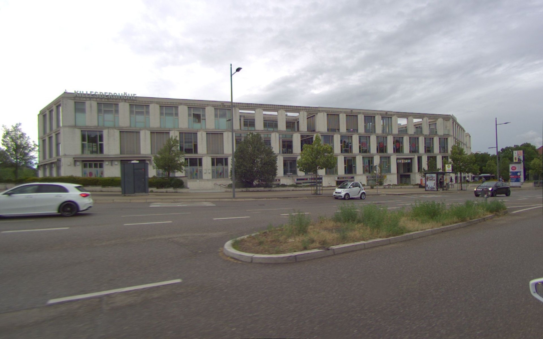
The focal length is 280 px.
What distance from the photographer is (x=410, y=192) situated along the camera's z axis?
30.3 m

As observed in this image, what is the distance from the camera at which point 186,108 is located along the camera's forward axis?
4495cm

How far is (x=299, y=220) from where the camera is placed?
709 centimetres

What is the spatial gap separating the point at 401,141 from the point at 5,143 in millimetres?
62012

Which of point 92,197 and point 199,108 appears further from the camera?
point 199,108

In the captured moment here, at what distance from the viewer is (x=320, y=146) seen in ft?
88.6

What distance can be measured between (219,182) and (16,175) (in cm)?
2497

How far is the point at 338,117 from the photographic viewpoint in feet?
177

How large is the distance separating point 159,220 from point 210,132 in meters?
37.9

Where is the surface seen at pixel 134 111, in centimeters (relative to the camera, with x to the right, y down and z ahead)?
(-2127, -888, 4251)

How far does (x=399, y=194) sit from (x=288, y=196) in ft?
38.0

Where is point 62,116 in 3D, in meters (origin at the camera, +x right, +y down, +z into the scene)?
(-29.63, -7.43, 39.00)

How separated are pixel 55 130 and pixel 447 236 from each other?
168 feet

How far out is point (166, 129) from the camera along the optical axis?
144ft

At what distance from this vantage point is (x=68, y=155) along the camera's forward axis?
39.2 meters

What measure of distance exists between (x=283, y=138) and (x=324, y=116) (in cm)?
1142

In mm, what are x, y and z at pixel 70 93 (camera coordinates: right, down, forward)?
(-28882, -10715, 39571)

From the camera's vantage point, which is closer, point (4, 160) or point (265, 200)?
point (265, 200)

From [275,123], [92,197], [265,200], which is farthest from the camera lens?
[275,123]

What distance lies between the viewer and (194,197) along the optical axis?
66.2 feet

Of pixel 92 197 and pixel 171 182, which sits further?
pixel 171 182

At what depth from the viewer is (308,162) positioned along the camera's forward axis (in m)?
27.5

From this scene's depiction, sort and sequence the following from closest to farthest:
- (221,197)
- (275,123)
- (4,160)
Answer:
(221,197)
(4,160)
(275,123)
